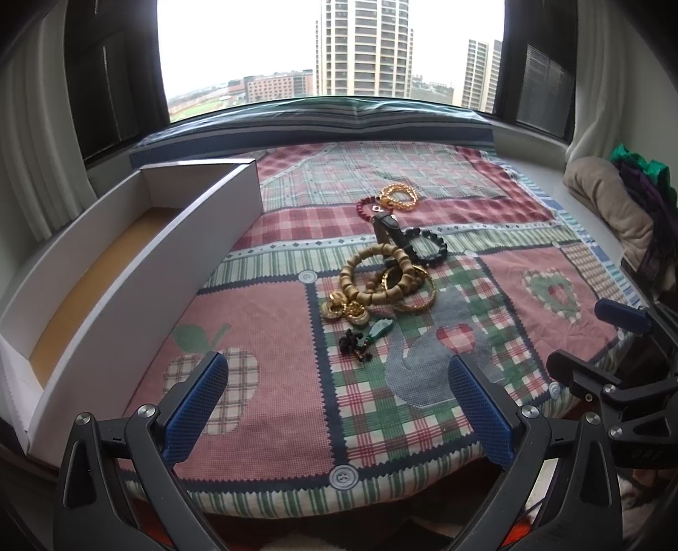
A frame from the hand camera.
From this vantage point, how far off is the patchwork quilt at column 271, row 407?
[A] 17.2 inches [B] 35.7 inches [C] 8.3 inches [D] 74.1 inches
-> [C]
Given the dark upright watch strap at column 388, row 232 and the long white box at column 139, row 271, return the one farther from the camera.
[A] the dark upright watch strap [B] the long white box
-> [A]
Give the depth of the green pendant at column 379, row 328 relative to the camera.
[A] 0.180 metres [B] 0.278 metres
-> [B]
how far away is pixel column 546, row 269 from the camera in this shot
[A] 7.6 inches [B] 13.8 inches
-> [B]
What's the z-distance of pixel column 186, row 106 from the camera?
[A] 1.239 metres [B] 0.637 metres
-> [B]
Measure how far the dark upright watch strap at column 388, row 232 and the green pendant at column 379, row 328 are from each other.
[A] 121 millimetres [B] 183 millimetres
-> [A]
